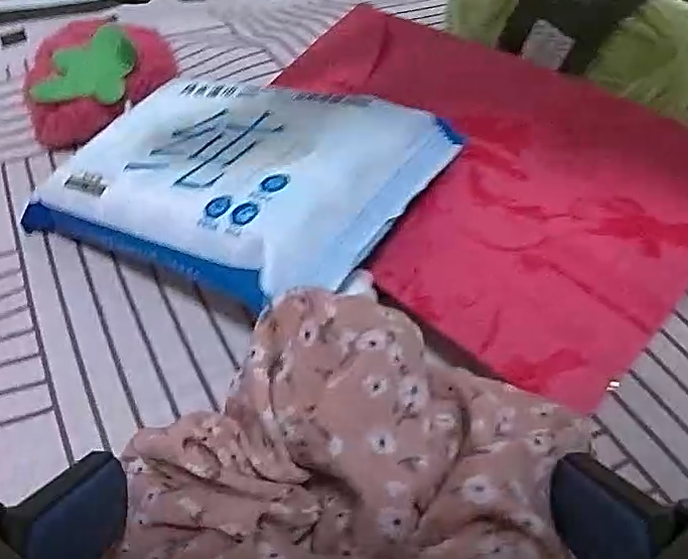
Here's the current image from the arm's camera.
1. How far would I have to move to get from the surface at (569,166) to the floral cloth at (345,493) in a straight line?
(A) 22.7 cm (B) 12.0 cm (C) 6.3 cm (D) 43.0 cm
B
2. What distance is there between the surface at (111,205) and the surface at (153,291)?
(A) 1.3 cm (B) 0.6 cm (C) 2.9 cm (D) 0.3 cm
C
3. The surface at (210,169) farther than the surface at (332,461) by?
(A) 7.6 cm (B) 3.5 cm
A
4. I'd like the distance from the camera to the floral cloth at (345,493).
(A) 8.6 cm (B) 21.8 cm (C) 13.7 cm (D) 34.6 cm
C
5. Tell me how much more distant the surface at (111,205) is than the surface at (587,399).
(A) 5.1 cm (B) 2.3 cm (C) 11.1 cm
A
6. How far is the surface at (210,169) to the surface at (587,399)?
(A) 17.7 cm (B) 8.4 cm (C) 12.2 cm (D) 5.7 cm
C
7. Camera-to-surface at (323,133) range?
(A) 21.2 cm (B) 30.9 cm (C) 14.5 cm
A
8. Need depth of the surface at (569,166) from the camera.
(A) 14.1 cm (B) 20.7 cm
B
